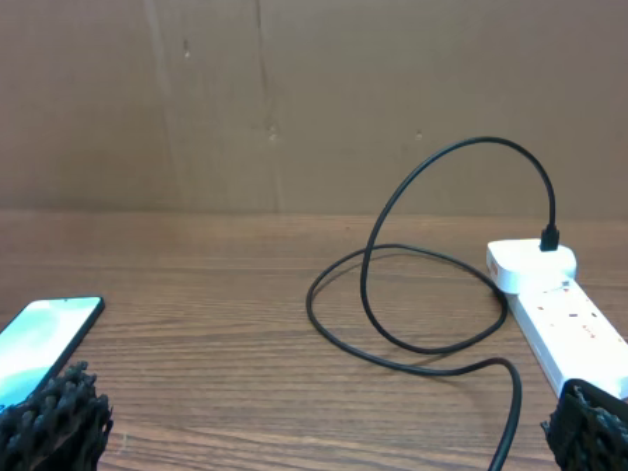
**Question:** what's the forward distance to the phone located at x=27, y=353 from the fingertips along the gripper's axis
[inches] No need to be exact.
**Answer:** Estimated 9 in.

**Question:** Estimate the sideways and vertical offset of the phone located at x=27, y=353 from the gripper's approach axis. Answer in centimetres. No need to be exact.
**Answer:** Move 26 cm left and 18 cm down.

